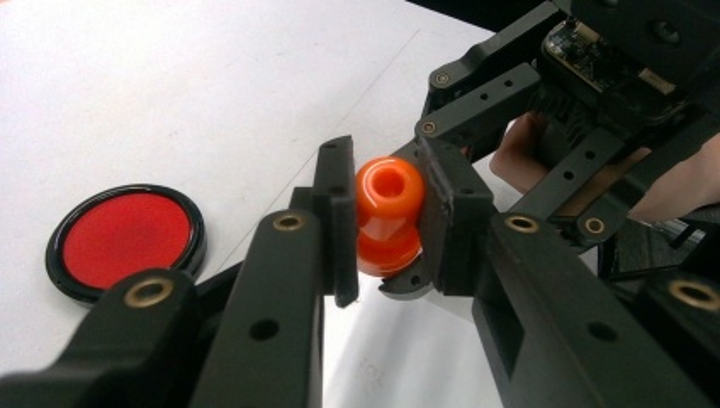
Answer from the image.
Do you think the spot at pixel <452, 70> or the spot at pixel <371, 368> is closer to the camera?
the spot at pixel <452, 70>
Range to the spot at pixel <537, 26>? Answer in m.
0.135 meters
Tell me the distance from the viewpoint to the spot at pixel <627, 226>. Answer in m.
1.241 meters
Depth estimate for the spot at pixel <523, 90>, please. Answer in m.
0.133 meters
how far is the spot at pixel <33, 359> from the spot at pixel <523, 90> in real life
Answer in m.
0.223 meters
